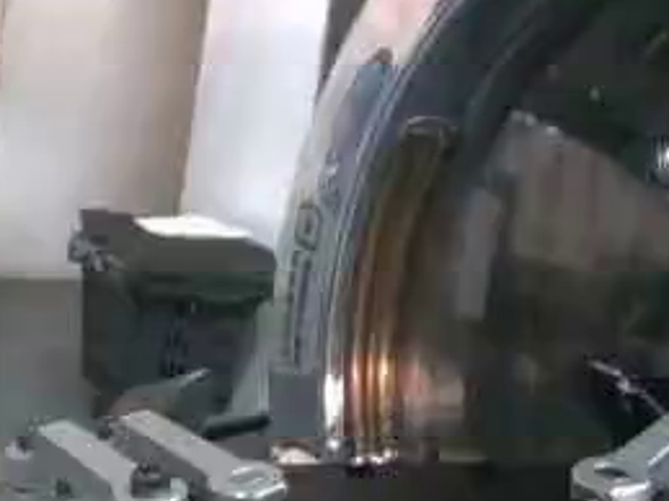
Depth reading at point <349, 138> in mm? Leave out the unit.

398

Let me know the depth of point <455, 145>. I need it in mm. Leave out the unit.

411

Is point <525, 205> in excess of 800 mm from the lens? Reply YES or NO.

NO

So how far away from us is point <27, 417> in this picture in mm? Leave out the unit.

1832

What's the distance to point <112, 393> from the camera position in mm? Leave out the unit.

1768

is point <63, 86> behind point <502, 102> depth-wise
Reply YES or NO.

YES

